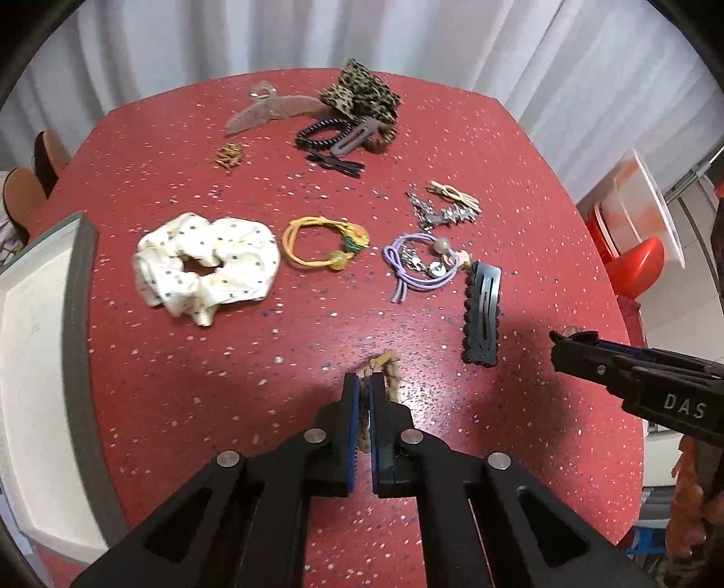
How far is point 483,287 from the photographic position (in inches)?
8.03

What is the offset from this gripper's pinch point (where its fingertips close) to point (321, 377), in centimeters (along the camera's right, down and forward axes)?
(-2.7, 0.7, 3.9)

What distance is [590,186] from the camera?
71.7 cm

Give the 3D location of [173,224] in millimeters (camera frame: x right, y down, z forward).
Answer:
(-130, -58, 152)

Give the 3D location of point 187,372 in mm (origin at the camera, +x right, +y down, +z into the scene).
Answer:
(-116, 41, 154)

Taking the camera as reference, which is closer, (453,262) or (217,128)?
(453,262)

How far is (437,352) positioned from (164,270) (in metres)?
0.18

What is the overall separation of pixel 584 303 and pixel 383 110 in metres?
0.31

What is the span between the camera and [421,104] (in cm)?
31.9

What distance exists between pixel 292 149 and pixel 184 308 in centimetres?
18.8

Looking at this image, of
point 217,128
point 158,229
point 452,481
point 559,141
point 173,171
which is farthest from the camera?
point 559,141

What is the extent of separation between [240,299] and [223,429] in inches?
3.23

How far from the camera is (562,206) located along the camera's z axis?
0.30 meters

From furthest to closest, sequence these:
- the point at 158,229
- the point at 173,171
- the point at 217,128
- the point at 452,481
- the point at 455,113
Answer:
the point at 455,113 > the point at 217,128 > the point at 173,171 > the point at 158,229 > the point at 452,481

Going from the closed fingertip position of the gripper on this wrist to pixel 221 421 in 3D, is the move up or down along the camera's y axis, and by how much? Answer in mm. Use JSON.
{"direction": "down", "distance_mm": 34}

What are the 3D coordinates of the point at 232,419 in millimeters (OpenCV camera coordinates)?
(-82, 67, 150)

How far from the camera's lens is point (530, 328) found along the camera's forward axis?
0.695ft

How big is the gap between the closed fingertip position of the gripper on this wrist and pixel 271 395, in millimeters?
67

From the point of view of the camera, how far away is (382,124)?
24.1 centimetres

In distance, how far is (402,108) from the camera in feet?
0.99

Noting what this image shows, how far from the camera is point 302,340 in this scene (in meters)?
0.18

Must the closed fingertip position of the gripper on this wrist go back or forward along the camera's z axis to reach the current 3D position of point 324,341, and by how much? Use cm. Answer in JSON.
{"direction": "forward", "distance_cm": 4.8}

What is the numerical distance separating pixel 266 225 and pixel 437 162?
0.19m

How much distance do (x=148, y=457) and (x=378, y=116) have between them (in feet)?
1.26

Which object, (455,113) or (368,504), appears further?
(455,113)

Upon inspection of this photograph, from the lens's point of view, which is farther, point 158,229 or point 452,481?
point 158,229

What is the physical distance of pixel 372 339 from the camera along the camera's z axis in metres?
0.18
